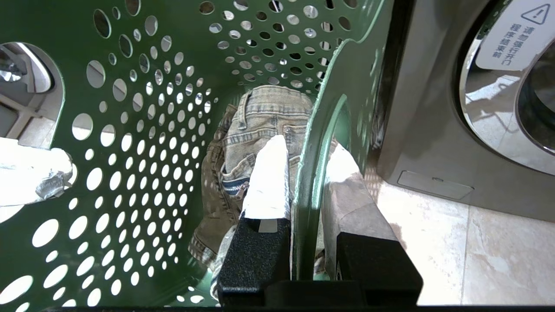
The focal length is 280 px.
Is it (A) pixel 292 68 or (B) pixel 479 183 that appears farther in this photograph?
(B) pixel 479 183

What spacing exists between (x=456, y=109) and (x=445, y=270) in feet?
1.564

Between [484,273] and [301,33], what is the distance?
2.464ft

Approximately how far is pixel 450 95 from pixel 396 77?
0.082m

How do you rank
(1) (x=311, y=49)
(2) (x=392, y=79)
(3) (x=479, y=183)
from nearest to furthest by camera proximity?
(1) (x=311, y=49), (2) (x=392, y=79), (3) (x=479, y=183)

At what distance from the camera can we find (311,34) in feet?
0.912

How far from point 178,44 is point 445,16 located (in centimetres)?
28.4

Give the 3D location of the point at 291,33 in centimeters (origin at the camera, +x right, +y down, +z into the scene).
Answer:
(1.2, -12.4, 27.9)

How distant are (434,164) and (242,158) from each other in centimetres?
47.8

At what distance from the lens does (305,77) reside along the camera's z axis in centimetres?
33.9

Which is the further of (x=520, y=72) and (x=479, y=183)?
(x=479, y=183)

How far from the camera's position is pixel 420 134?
1.787 ft

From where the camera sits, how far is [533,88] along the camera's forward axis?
0.343 m

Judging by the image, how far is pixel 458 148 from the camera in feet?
1.777

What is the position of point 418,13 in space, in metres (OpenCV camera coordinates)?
(0.157, -0.161, 0.310)

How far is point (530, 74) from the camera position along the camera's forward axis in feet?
1.065

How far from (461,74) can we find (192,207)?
0.395 m

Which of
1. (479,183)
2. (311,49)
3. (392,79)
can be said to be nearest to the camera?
(311,49)

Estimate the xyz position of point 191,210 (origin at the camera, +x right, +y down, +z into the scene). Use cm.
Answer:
(-11.6, 7.1, 36.7)

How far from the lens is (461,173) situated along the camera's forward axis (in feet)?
2.023

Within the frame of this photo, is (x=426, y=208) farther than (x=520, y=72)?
Yes

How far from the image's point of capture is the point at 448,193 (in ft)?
2.359

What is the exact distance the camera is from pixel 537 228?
2.234ft
